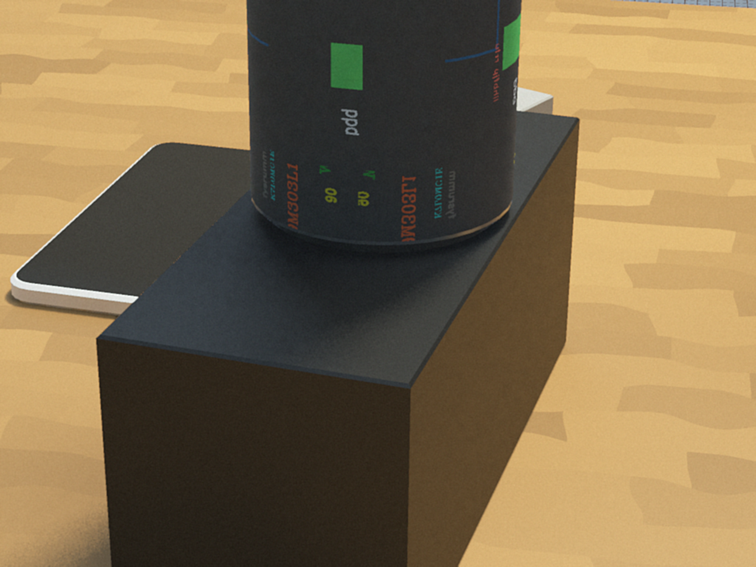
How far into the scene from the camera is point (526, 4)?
0.972m

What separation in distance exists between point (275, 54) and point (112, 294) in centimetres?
18.7

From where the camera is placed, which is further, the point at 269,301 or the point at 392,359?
the point at 269,301

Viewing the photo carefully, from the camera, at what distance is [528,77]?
85.4cm

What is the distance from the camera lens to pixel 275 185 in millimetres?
460

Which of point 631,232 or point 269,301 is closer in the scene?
point 269,301

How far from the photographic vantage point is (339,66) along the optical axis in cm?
43.4

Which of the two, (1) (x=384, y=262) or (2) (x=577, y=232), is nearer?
(1) (x=384, y=262)

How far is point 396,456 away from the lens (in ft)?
1.315

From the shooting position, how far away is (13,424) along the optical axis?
1.769 feet

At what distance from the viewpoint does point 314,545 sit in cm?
41.9

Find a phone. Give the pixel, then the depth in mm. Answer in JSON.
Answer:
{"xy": [135, 229], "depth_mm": 658}

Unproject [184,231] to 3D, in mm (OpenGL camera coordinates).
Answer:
(-74, 20, -657)

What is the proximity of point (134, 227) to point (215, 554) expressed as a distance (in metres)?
0.253

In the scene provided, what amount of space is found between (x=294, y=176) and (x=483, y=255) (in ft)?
0.179

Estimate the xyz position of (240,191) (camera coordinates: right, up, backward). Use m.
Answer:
(-0.056, 0.037, -0.693)

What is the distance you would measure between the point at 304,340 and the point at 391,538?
5.2cm

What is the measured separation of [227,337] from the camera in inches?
16.26
